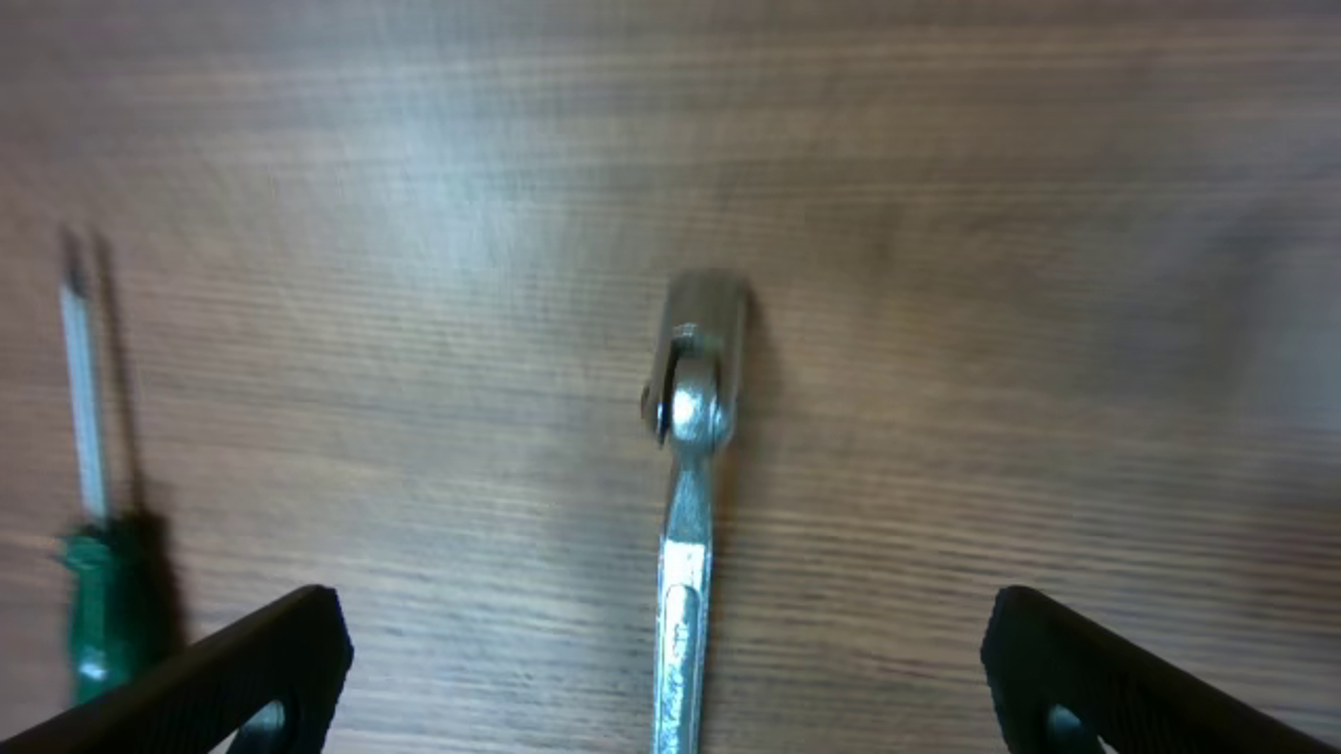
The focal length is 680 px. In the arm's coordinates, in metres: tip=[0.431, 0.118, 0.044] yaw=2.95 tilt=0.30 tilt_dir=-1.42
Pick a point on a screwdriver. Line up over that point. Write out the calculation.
Screwdriver: at (118, 610)
Where the gripper would land: (684, 533)
Offset right in the image ≈ -0.130 m
Offset up in the image ≈ -0.030 m
Image right, in the arm's axes = (cos(yaw), sin(yaw)) = (cos(2.95), sin(2.95)) = (-0.982, 0.190)
Image up, in the arm's axes = (-sin(yaw), cos(yaw)) = (-0.190, -0.982)
Move = offset right × image right + offset up × image up = -0.130 × (-0.982, 0.190) + (-0.030) × (-0.190, -0.982) = (0.133, 0.005) m
New position = tip + move = (0.431, 0.118) + (0.133, 0.005) = (0.564, 0.123) m
Distance to move = √(0.133² + 0.005²) = 0.133 m
Lined up before moving (within 0.02 m)? 0.133 ≥ 0.02, so no
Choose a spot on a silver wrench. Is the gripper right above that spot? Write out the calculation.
Silver wrench: at (696, 363)
Where the gripper would land: (684, 533)
Offset right in the image ≈ 0.002 m
Offset up in the image ≈ 0.033 m
Image right, in the arm's axes = (cos(yaw), sin(yaw)) = (cos(2.95), sin(2.95)) = (-0.982, 0.190)
Image up, in the arm's axes = (-sin(yaw), cos(yaw)) = (-0.190, -0.982)
Move = offset right × image right + offset up × image up = 0.002 × (-0.982, 0.190) + 0.033 × (-0.190, -0.982) = (-0.008, -0.032) m
New position = tip + move = (0.431, 0.118) + (-0.008, -0.032) = (0.423, 0.086) m
Distance to move = √((-0.008)² + (-0.032)²) = 0.033 m
Lined up (within 0.02 m)? 0.033 ≥ 0.02, so no
